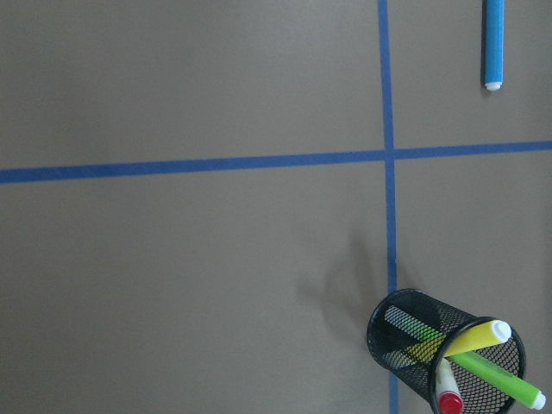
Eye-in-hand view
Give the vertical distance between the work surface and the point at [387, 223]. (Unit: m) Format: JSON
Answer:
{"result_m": 0.000}
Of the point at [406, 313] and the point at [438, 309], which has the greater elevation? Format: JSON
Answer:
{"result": "point at [438, 309]"}
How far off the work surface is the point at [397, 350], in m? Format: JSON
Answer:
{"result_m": 0.033}
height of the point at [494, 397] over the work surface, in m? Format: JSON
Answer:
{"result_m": 0.085}
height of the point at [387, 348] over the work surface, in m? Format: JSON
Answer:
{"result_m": 0.019}
